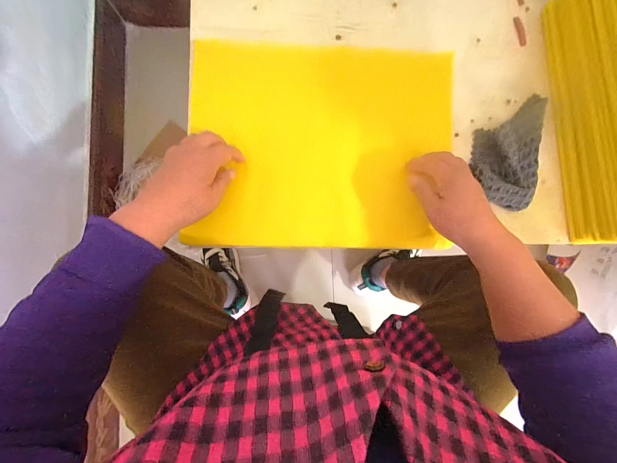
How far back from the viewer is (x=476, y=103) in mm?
416

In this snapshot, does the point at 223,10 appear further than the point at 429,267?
No

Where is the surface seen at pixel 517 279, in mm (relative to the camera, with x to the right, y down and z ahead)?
(202, 47, 261)

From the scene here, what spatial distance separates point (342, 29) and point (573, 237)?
1.516 ft

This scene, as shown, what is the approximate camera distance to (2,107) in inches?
17.99

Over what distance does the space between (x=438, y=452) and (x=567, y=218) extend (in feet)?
1.38

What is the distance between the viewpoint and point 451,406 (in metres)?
0.19

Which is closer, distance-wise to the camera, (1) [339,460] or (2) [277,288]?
(1) [339,460]

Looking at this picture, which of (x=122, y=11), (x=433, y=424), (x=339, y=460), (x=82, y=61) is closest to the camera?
(x=339, y=460)

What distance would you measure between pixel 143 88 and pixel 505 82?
0.96 meters

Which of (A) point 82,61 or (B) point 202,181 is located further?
(A) point 82,61

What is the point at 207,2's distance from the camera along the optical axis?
1.308 ft

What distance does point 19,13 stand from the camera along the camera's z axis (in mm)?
502

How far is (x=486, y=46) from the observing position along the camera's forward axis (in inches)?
16.61

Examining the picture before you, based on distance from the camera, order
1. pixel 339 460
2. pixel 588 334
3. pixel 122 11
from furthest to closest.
pixel 122 11
pixel 588 334
pixel 339 460

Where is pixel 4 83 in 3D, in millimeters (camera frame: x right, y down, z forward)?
(-529, -256, 468)

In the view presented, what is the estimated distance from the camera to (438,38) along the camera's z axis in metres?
0.41

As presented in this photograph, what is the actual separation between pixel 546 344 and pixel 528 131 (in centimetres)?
30.0

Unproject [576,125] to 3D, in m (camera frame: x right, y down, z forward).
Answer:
(0.384, -0.152, 0.387)

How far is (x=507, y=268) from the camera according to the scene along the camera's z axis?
266mm

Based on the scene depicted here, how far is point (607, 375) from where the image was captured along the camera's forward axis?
228 mm

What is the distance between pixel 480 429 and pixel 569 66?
500mm

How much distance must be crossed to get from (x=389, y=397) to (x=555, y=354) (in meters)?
0.20
